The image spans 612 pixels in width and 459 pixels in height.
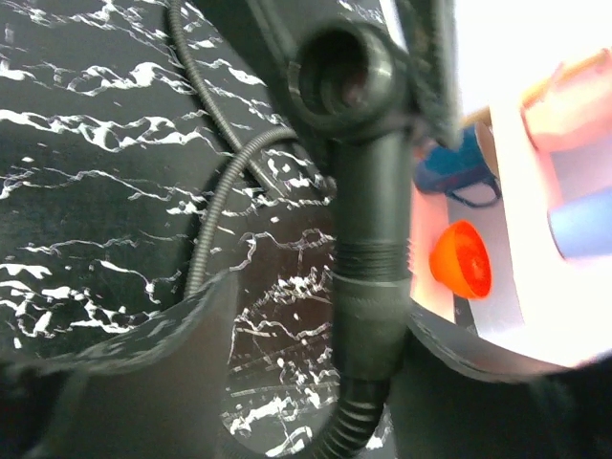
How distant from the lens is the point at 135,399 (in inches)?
1.68

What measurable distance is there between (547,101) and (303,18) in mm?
467

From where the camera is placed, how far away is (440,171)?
1.770 feet

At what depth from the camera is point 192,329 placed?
0.088m

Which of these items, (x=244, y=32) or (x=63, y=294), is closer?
(x=244, y=32)

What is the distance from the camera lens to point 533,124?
1.500ft

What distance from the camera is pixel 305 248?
16.39 inches

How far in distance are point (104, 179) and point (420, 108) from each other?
0.273 meters

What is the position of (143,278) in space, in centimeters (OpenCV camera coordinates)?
(-12.7, 3.5, 28.5)

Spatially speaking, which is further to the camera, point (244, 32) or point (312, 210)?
point (312, 210)

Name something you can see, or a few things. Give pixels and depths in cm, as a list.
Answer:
- marbled counter (87,172): 27.7 cm
- black threaded fitting (372,240): 8.8 cm

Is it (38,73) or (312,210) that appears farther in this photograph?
(312,210)

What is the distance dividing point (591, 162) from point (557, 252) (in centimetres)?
20.6

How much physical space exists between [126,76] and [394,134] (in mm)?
316

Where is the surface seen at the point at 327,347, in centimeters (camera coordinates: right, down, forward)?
(1.9, 12.1, 39.8)

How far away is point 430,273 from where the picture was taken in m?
0.537

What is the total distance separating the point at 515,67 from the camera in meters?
0.591

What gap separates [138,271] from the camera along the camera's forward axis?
0.930 ft
